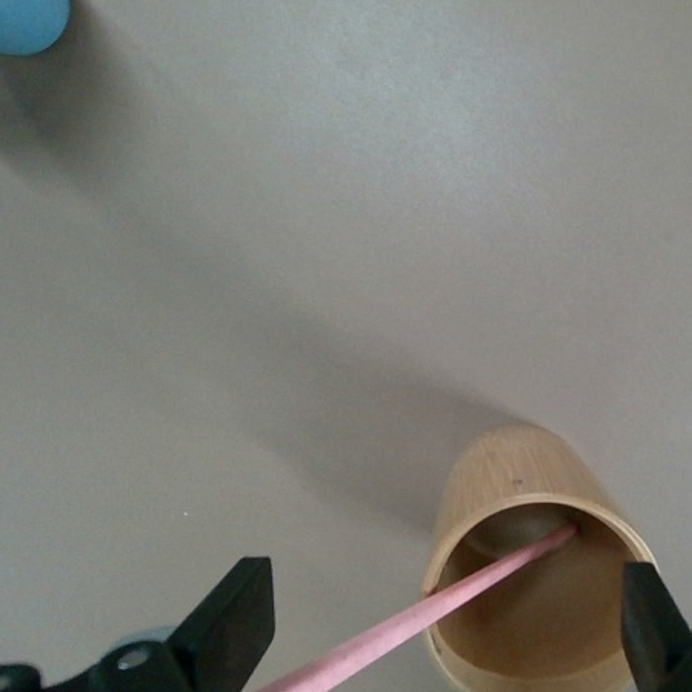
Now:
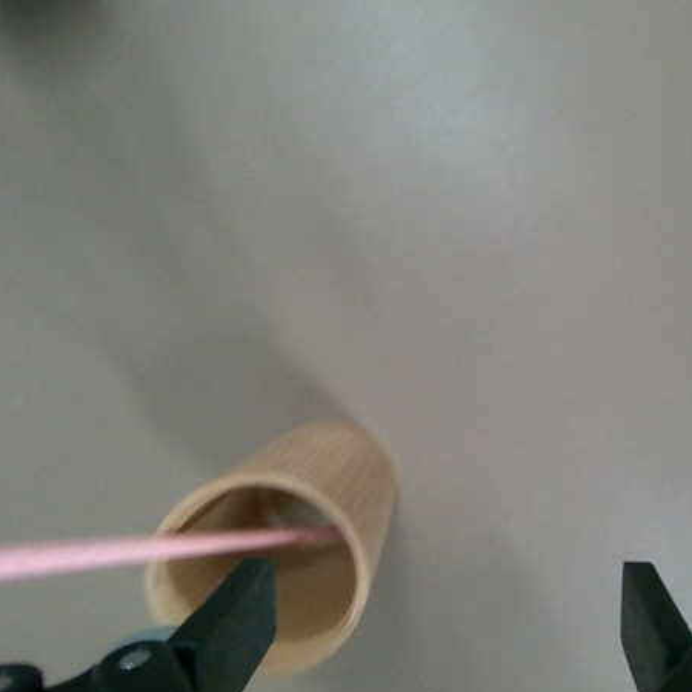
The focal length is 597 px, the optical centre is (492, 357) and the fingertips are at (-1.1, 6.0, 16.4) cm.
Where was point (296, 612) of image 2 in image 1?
[573, 632]
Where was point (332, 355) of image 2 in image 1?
[477, 360]
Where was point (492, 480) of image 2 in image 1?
[683, 432]
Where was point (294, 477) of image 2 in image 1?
[543, 489]
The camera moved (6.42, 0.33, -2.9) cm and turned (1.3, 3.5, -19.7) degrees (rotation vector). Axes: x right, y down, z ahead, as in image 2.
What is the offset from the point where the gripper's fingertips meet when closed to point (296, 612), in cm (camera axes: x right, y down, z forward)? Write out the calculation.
Same point in image 1: (573, 632)
Lens distortion: small
Corrected for the turn = (573, 632) rotated by (-1.3, -3.5, 19.7) degrees = (437, 653)
Shift in x = 437 − 296 = 141 px
Pixels from centre = 437 − 492 = -55 px
Depth = (focal length × move right − pixels from centre × move ahead) ÷ shift = (597 × 6.42 − (-55) × (-2.9)) ÷ 141 = (3832.74 − 159.5) ÷ 141 = 3673.24 ÷ 141 = 26.1 cm
Right of the camera ≈ -8.7 cm
Down from the camera ≈ 11.2 cm
From the fingertips = (right, down, depth) − fingertips = (-8.7, 11.2, 26.1) − (-1.1, 6.0, 16.4) = (-7.6, 5.2, 9.7) cm
Between the fingers? no
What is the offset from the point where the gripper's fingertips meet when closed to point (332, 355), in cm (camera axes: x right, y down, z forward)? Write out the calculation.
Same point in image 1: (477, 360)
Lens distortion: small
Corrected for the turn = (477, 360) rotated by (-1.3, -3.5, 19.7) degrees = (439, 362)
Shift in x = 439 − 332 = 107 px
Pixels from centre = 439 − 492 = -53 px
Depth = (focal length × move right − pixels from centre × move ahead) ÷ shift = (597 × 6.42 − (-53) × (-2.9)) ÷ 107 = (3832.74 − 153.7) ÷ 107 = 3679.04 ÷ 107 = 34.4 cm
Right of the camera = (x − centre x) × depth ÷ focal length = (332 − 492) × 34.4 ÷ 597 = -9.2 cm
Down from the camera = (y − centre y) × depth ÷ focal length = (355 − 357) × 34.4 ÷ 597 = -0.1 cm
From the fingertips = (right, down, depth) − fingertips = (-9.2, -0.1, 34.4) − (-1.1, 6.0, 16.4) = (-8.1, -6.1, 18.0) cm
Between the fingers? no
